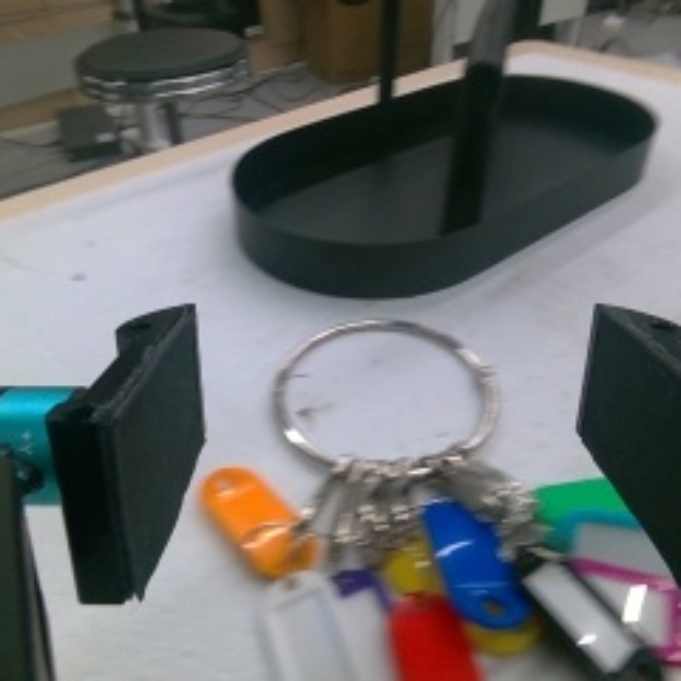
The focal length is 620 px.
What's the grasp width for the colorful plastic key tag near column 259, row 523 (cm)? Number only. 2.1
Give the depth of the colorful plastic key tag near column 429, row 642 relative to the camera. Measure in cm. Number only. 16.0
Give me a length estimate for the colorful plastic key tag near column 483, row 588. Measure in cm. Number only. 4.0
